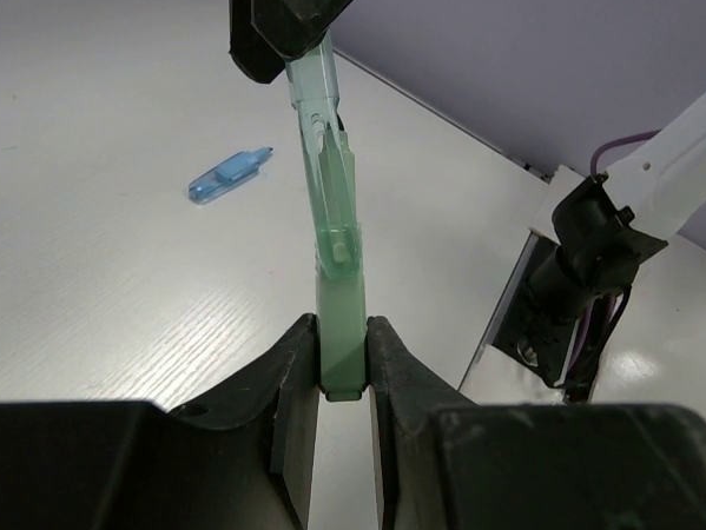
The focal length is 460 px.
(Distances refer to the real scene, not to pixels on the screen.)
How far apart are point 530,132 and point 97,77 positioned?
1.927 ft

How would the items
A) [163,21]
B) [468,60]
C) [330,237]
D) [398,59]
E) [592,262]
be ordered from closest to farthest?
[330,237] → [592,262] → [163,21] → [468,60] → [398,59]

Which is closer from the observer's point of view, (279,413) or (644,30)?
(279,413)

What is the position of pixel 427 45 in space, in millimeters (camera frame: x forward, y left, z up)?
(707, -114, 337)

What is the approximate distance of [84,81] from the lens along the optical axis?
50.4cm

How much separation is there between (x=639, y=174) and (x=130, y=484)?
1.393 ft

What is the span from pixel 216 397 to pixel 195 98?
0.539 meters

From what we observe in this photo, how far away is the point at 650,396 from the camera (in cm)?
46.2

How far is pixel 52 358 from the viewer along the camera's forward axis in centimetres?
31.7

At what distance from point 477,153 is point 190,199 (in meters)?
0.408

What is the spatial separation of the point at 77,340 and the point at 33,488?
1.144 feet

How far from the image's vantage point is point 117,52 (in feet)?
1.822

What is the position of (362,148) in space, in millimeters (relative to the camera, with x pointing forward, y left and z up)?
(582, -12, 146)

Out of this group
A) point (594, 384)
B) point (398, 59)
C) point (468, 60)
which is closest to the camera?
point (594, 384)

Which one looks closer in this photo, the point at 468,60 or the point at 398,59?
the point at 468,60

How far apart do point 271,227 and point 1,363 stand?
236mm

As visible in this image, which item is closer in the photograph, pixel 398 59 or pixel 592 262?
pixel 592 262

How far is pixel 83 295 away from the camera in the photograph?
35.3cm

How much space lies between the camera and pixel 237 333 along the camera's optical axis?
372mm

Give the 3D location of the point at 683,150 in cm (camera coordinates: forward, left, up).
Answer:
(33.8, -24.7, 8.6)

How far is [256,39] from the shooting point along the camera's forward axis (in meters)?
0.131

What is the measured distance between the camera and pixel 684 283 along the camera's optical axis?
60.8 cm

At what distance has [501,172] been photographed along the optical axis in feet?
2.122
